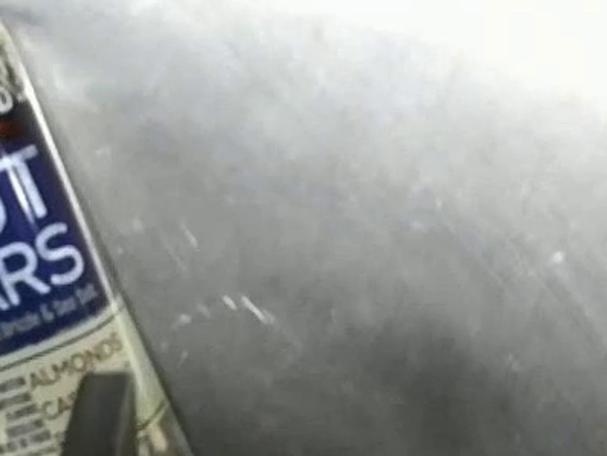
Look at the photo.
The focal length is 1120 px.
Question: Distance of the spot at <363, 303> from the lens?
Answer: 0.219 metres.

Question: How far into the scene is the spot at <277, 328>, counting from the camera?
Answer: 0.218 metres.

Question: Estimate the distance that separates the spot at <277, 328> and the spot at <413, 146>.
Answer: 0.044 metres.

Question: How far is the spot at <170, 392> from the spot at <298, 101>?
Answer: 0.062 metres.

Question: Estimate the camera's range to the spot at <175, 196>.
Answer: 0.212 metres.

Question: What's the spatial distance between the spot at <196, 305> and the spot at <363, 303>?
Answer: 0.033 metres.

